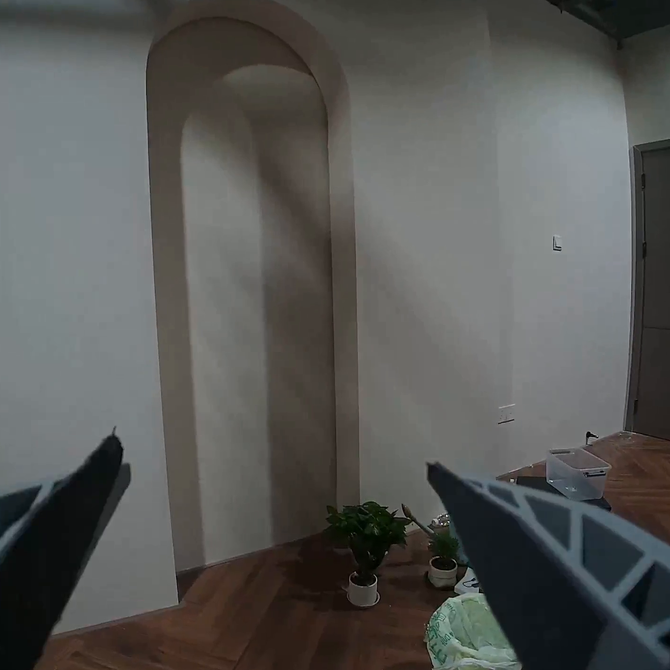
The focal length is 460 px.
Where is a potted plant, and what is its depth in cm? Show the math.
Location: (369, 528)
Endpoints: (364, 502), (377, 601)
Apparent size = √((377 - 364)² + (601 - 502)²) = 100 px
Actual size ≈ 35.1 cm
Distance from the camera = focal length × actual size / apparent size = 460 × 35.1 / 100 = 161.5 cm
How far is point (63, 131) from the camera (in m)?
1.314
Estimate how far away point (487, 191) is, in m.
2.100
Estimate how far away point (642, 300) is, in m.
3.089
